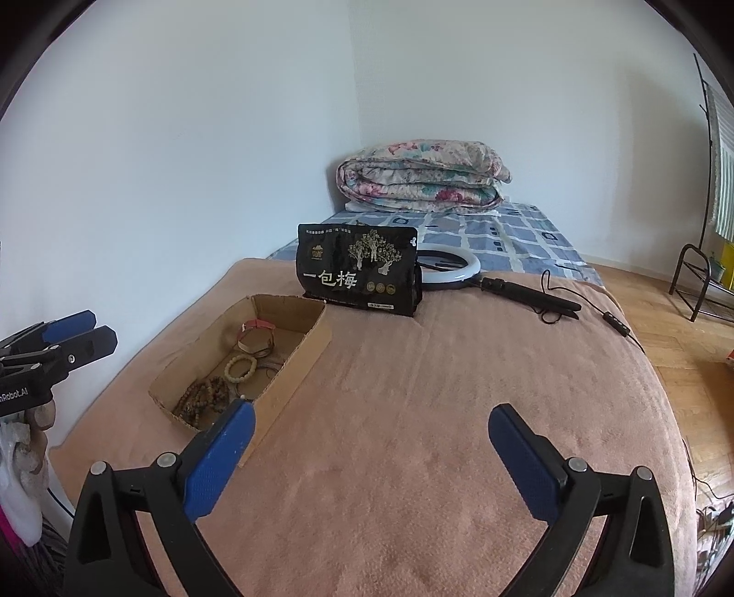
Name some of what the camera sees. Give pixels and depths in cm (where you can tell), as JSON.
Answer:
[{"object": "ring light", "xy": [452, 266]}, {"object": "box", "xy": [294, 376], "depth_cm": 34.7}]

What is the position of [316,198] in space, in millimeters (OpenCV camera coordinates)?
(-221, -510, 1110)

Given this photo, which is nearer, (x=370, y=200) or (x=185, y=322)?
(x=185, y=322)

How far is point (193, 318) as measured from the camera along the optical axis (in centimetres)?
54.4

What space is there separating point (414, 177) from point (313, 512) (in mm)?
1189

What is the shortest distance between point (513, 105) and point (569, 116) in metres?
0.349

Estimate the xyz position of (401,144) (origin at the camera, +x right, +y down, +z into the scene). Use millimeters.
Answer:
(140, -741, 1036)

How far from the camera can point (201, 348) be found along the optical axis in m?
0.382

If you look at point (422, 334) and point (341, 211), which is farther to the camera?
point (341, 211)

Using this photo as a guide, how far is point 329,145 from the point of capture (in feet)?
3.662

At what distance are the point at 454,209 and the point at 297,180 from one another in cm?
65.8

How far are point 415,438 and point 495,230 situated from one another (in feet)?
2.893

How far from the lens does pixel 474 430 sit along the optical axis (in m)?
0.288

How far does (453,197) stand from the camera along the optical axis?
3.538 ft

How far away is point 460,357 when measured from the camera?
0.391m

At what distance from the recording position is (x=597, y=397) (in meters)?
0.285

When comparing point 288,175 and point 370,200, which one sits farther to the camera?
point 370,200

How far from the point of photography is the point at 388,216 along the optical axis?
3.652 feet
